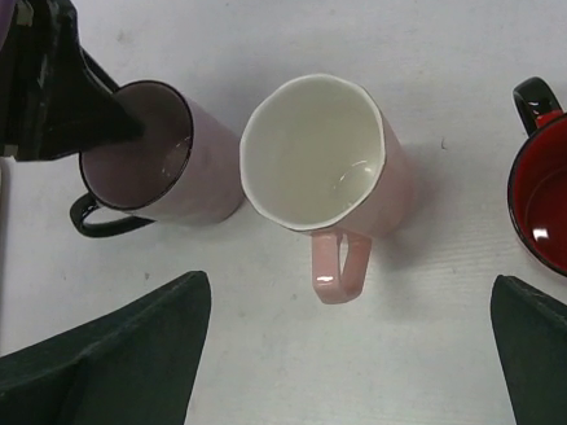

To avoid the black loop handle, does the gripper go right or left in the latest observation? right
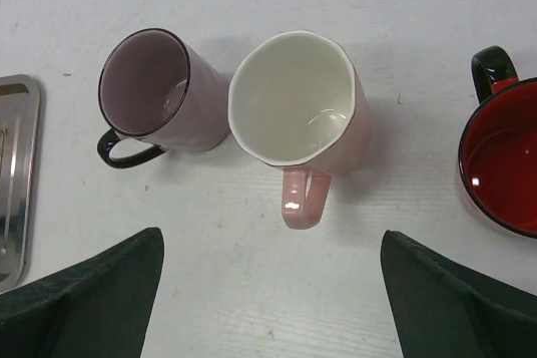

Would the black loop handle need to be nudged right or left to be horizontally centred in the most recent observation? left
